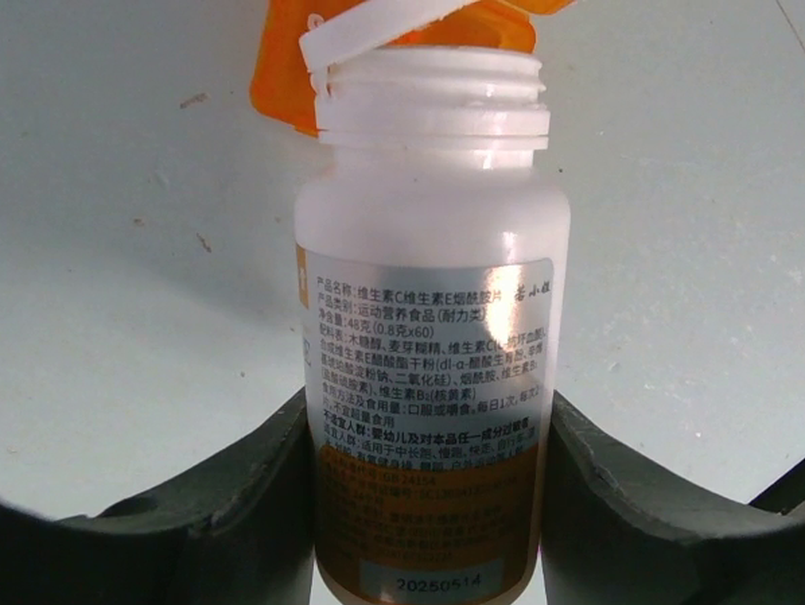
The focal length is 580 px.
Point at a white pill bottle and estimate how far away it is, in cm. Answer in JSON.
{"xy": [431, 218], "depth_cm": 8.6}
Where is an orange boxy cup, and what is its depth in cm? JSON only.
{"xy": [284, 81], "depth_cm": 12.5}
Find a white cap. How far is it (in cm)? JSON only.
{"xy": [368, 26], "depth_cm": 8.3}
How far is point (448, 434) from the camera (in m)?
0.095
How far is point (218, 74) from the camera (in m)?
0.143
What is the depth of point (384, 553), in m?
0.102
